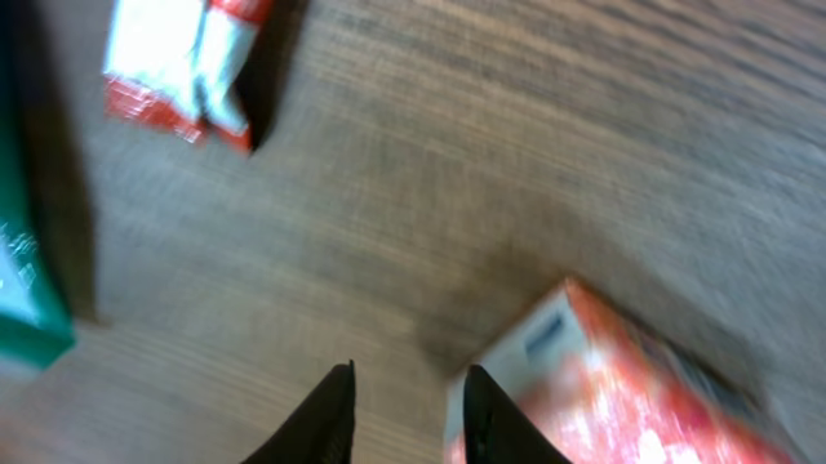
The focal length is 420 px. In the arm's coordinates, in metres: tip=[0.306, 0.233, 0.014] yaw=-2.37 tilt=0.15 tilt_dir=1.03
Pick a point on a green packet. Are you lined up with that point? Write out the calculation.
Green packet: pixel (35, 321)
Where the gripper would land: (421, 317)
Offset right in the image ≈ -0.125 m
Offset up in the image ≈ -0.014 m
Image right, in the arm's axes = (cos(yaw), sin(yaw)) = (cos(-2.37), sin(-2.37)) = (-0.717, -0.697)
Image up, in the arm's axes = (-sin(yaw), cos(yaw)) = (0.697, -0.717)
Move = offset right × image right + offset up × image up = -0.125 × (-0.717, -0.697) + (-0.014) × (0.697, -0.717) = (0.080, 0.097) m
New position = tip + move = (0.306, 0.233) + (0.080, 0.097) = (0.386, 0.330) m
Distance to move = √(0.080² + 0.097²) = 0.126 m
Lined up (within 0.02 m)? 0.126 ≥ 0.02, so no
